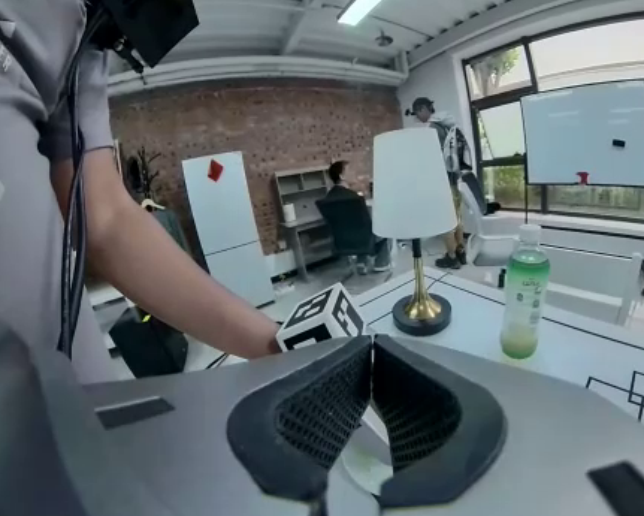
Q1. Compare the spot at (474, 117) with the spot at (401, 331): which one is closer to the camera?
A: the spot at (401, 331)
B: the spot at (474, 117)
A1. A

Q2. Compare the spot at (218, 129) with the spot at (305, 123): which one is closer to the camera?
A: the spot at (218, 129)
B: the spot at (305, 123)
A2. A

Q3. Compare the spot at (472, 153) with the spot at (408, 171): which one is closer to the camera?
A: the spot at (408, 171)
B: the spot at (472, 153)
A3. A

Q4. What's the depth of the spot at (319, 130) in this frame?
A: 267 cm
B: 566 cm
A4. A

